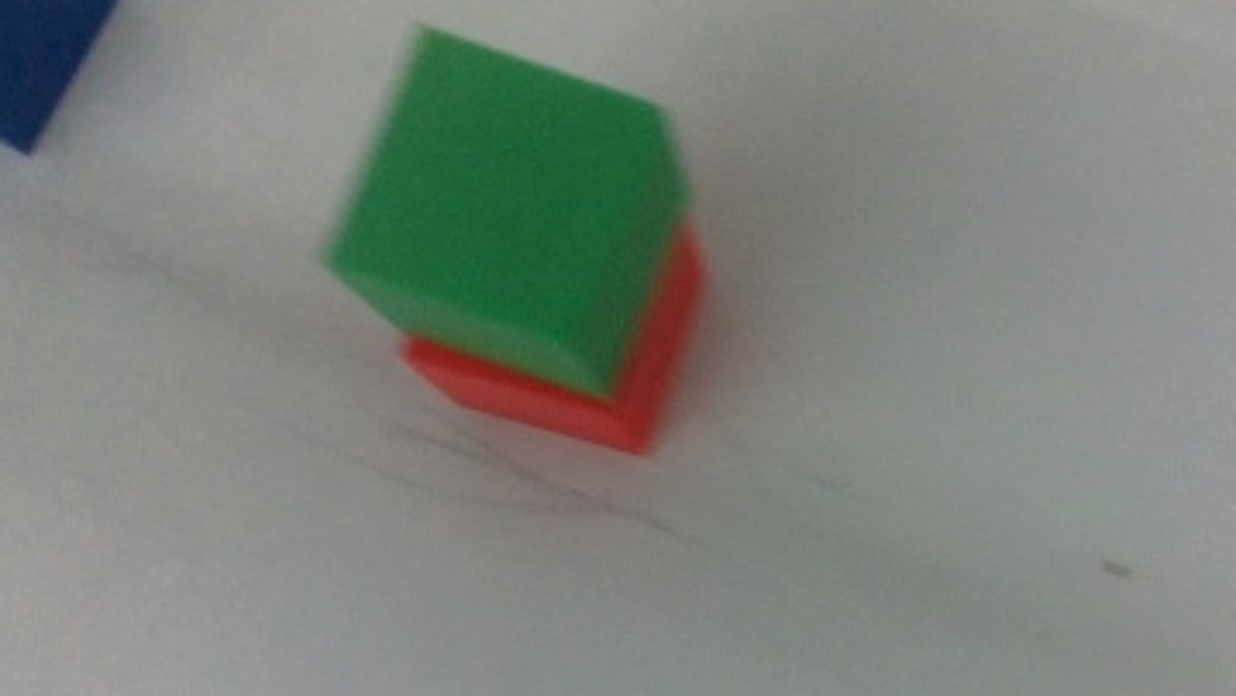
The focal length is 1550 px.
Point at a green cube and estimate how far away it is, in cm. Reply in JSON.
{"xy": [518, 201], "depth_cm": 30.4}
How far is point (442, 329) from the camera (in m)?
0.33
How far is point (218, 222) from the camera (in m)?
0.41
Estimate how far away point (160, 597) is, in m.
0.40
